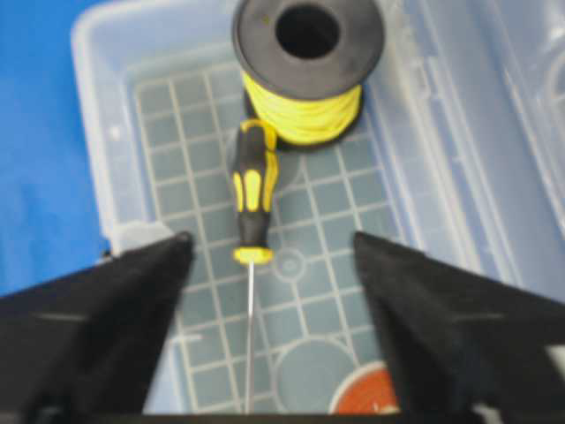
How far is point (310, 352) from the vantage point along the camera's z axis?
35.2 centimetres

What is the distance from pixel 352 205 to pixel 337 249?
0.099ft

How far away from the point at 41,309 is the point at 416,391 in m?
0.07

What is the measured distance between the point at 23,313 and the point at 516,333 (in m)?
0.08

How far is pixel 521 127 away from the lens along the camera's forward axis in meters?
0.36

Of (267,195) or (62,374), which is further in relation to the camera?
(267,195)

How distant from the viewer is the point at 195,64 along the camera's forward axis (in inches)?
15.76

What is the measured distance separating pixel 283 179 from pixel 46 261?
168 mm

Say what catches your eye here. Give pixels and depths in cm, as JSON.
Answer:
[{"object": "screwdriver", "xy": [253, 207], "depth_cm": 33.8}, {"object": "orange-red tape roll", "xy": [368, 397], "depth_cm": 34.1}]

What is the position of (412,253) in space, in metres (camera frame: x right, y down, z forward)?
(0.030, 0.008, 0.129)

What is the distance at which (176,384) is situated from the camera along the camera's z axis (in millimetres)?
359

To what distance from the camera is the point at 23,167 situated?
0.40m

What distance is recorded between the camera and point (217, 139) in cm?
39.0

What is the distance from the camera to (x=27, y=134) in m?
0.41

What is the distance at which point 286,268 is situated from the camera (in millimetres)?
365

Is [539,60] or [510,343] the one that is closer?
[510,343]

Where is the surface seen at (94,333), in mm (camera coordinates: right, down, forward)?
(-30, 19, 94)
